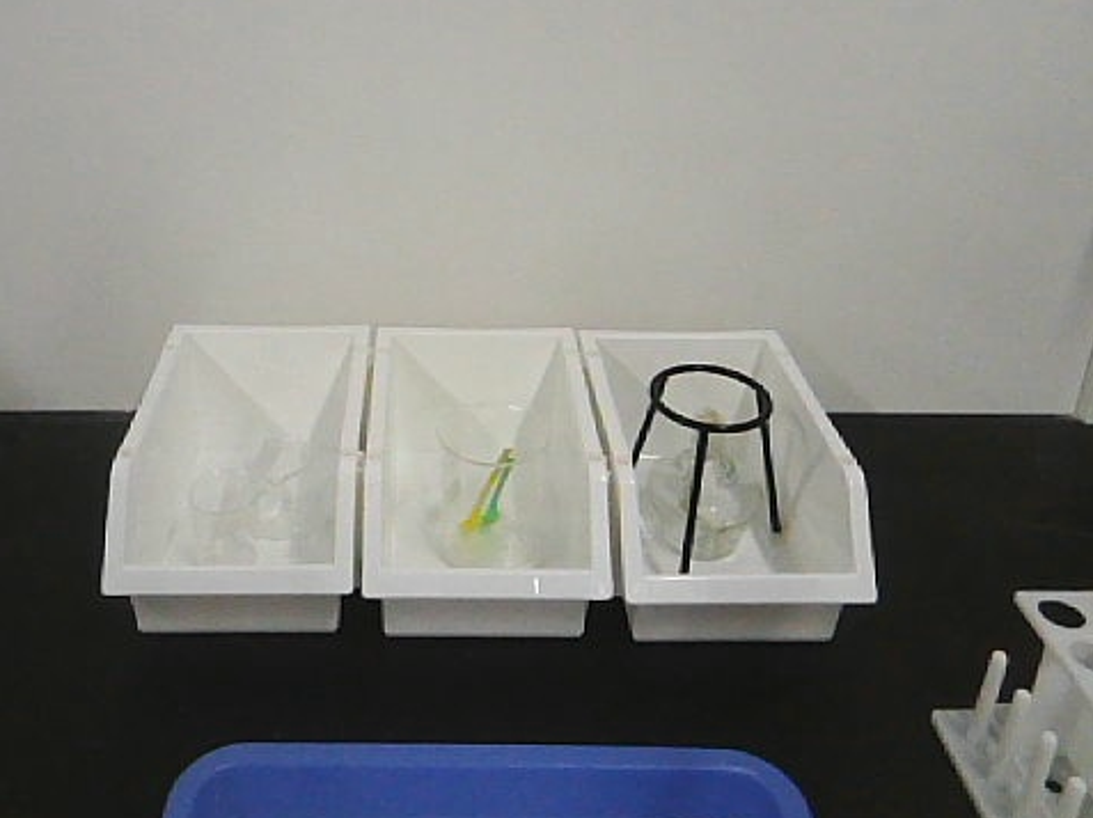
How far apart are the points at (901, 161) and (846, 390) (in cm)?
20.6
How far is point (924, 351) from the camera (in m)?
0.96
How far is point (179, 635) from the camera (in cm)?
73.5
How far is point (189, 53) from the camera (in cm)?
84.9
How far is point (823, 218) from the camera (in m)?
0.91
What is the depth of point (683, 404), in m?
0.88
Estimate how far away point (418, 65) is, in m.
0.85
